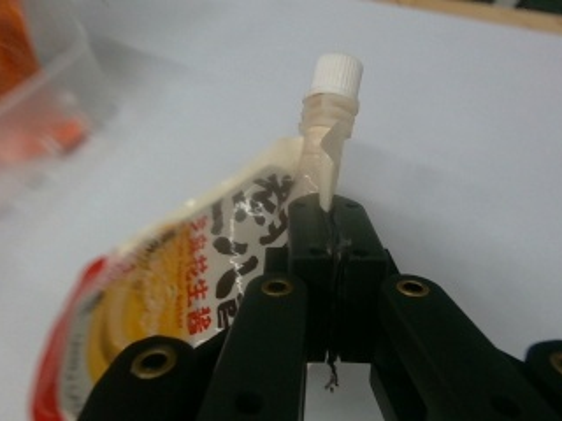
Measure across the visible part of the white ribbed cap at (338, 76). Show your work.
True span ≈ 1.5 cm
Edges: (315, 73), (358, 80)
Apparent span = √((358 − 315)² + (80 − 73)²) = 44 px
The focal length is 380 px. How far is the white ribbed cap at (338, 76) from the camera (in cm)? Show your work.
Depth = focal length × true span ÷ apparent span = 380 × 1.5 ÷ 44 = 13.0 cm
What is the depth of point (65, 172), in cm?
23.6
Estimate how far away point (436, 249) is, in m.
0.170
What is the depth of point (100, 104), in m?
0.249
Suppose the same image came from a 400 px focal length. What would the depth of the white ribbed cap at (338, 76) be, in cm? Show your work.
Depth = focal length × true span ÷ apparent span = 400 × 1.5 ÷ 44 = 13.6 cm
